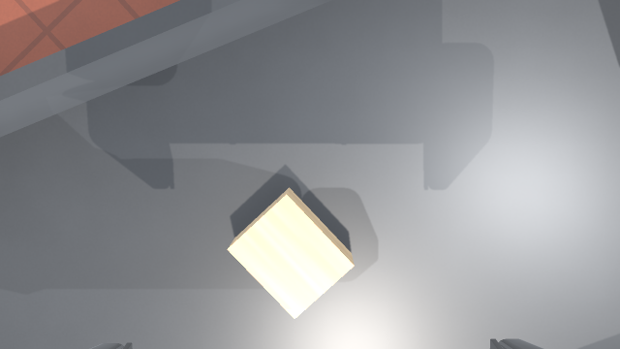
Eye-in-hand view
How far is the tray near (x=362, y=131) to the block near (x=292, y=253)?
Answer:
Around 47 mm
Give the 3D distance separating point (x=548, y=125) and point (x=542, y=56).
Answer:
Around 23 mm
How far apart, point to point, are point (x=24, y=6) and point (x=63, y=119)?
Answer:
Around 40 mm
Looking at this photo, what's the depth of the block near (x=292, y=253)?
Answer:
Around 163 mm
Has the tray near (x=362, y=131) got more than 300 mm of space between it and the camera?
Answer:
No
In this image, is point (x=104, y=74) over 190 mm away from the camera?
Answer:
No
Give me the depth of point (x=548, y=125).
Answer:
Around 171 mm
